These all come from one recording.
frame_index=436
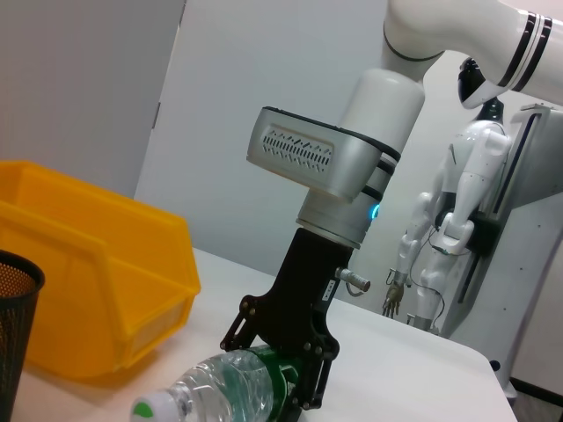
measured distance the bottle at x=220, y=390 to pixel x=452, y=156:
6.2 feet
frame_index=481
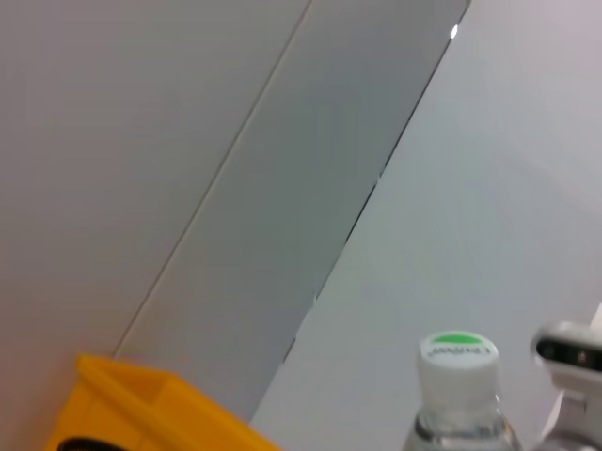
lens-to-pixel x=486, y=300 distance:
3.0 feet
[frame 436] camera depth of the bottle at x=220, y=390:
1.2 feet
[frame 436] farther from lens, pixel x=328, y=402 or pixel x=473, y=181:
Pixel x=473, y=181
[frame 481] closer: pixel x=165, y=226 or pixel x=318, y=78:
Pixel x=165, y=226
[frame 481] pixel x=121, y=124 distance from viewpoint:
1.5 feet
